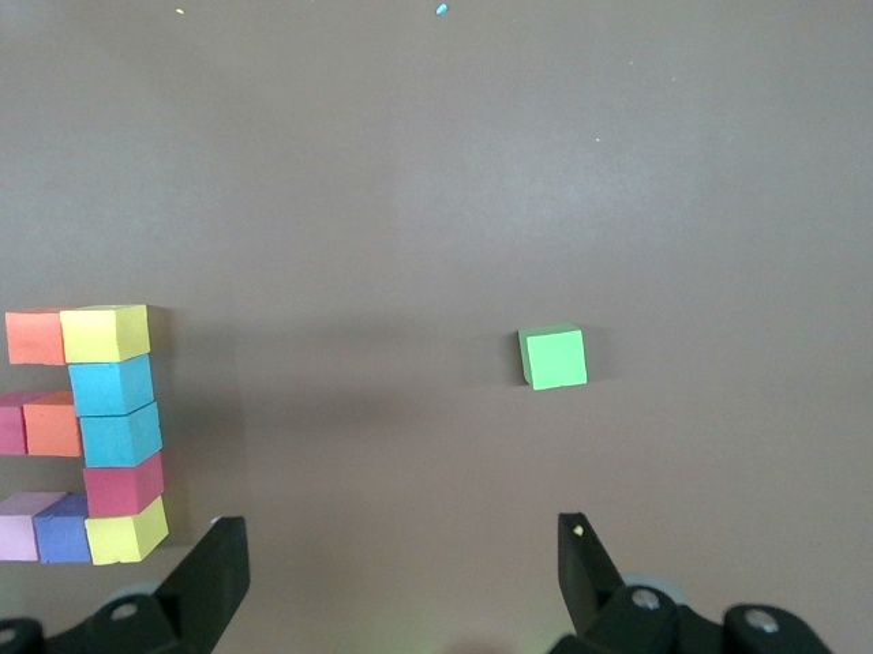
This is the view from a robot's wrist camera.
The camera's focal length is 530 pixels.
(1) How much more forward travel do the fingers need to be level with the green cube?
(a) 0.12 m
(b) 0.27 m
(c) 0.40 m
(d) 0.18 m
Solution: c
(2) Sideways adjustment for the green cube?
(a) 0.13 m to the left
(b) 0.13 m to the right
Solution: b
